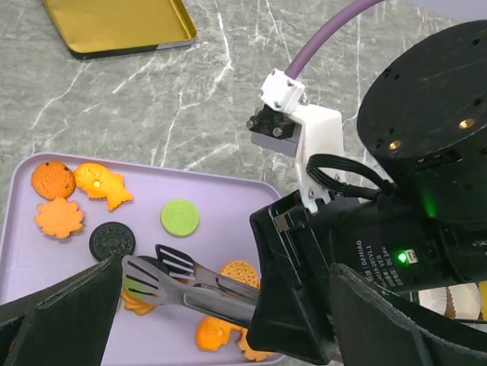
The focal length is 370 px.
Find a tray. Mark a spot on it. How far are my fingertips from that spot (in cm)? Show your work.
Where the fingertips would meet: at (224, 269), depth ≈ 14.9 cm
Tray: at (96, 28), depth ≈ 45.4 cm
Ahead = object depth − fingertip depth = 45.4 − 14.9 = 30.5 cm
Right of the fingertips ≈ -17.3 cm
Down from the fingertips ≈ -26.6 cm
Distance = √(ahead² + right² + down²) = √(30.5² + (-17.3)² + (-26.6)²) = 44.0 cm
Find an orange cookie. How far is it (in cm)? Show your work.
Pixel: (52, 179)
Edge pixels: (31, 180), (74, 180)
Apparent size = 74 − 31 = 43 px
True size ≈ 4.2 cm
Distance = focal length × true size ÷ apparent size = 370 × 4.2 ÷ 43 = 36.1 cm
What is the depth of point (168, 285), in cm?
32.3
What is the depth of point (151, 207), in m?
0.413
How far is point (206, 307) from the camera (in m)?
0.301
